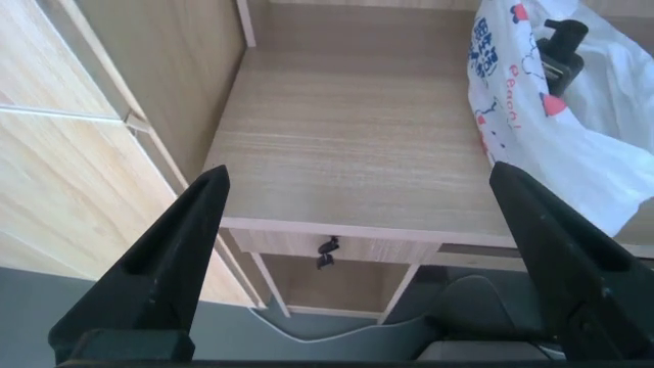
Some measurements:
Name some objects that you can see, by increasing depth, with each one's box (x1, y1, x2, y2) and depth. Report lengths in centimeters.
- white plastic bag: [468, 0, 654, 236], 30.3 cm
- wooden cabinet: [0, 0, 270, 308], 31.7 cm
- black plastic device: [536, 19, 589, 97], 39.2 cm
- wooden cabinet: [204, 0, 654, 322], 45.5 cm

